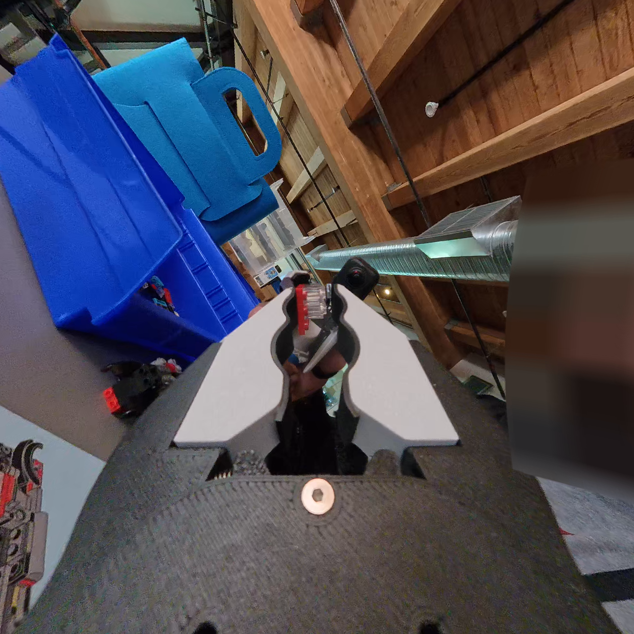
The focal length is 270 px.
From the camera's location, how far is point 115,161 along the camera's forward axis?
0.196 metres

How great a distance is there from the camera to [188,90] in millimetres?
471

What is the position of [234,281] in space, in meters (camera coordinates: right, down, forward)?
(-0.120, -0.052, 0.390)

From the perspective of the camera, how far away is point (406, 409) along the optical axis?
0.071 meters

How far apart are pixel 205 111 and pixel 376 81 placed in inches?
125.37

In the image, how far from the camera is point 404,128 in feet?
10.447

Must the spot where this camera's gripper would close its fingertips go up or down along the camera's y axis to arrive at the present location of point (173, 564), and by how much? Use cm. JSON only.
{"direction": "down", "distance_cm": 5.6}

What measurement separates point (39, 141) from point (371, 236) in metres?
4.101

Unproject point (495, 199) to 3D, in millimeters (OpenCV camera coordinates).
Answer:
(1833, -1211, 2737)

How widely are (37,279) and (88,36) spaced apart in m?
5.965

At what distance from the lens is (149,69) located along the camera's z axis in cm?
45.3

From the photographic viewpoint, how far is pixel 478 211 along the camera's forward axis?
7.074 ft

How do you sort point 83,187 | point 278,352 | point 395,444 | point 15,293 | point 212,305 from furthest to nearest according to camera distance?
point 212,305 → point 83,187 → point 15,293 → point 278,352 → point 395,444

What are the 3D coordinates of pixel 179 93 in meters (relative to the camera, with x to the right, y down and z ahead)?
(-0.243, -0.393, 0.468)

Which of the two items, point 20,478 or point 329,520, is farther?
point 20,478

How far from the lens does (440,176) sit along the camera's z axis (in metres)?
2.804

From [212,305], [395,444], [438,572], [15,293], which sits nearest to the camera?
[438,572]

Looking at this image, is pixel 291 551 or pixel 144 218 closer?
pixel 291 551

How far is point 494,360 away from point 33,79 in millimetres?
4917

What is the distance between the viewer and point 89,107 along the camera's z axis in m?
0.216

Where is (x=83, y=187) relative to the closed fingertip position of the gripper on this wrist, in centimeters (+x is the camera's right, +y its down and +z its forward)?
(-17.3, -8.0, 4.4)

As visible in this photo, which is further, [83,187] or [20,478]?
[83,187]

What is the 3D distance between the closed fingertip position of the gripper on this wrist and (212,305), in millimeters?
266

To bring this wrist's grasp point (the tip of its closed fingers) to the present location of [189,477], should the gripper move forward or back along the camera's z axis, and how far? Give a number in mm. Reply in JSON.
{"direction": "back", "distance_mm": 95}

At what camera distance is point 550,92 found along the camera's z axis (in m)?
1.917

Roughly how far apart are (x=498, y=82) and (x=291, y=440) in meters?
3.118

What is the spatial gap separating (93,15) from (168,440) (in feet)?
20.091
